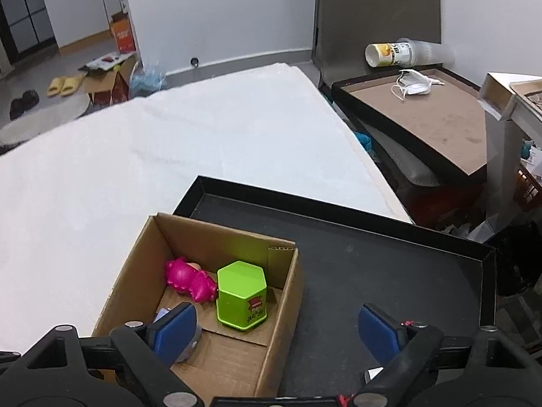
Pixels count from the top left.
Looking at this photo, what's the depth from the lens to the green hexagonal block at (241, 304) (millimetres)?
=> 304 millimetres.
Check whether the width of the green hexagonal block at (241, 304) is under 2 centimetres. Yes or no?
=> No.
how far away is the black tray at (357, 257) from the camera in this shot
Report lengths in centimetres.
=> 39.1 centimetres.
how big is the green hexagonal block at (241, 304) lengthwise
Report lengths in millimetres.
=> 72 millimetres.
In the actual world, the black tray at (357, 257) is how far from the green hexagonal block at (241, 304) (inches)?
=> 6.5 inches.
